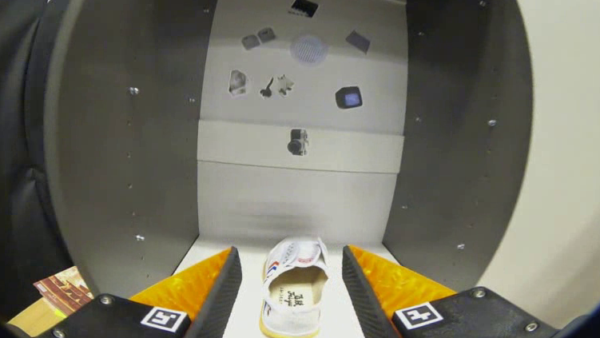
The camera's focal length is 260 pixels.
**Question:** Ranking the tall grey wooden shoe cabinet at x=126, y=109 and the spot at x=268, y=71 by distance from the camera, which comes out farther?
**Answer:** spot at x=268, y=71

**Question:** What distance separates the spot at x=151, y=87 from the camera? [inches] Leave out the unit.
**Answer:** 8.7

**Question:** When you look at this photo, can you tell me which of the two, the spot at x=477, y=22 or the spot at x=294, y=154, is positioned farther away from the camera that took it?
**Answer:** spot at x=294, y=154

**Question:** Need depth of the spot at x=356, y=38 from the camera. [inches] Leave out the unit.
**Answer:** 15.7

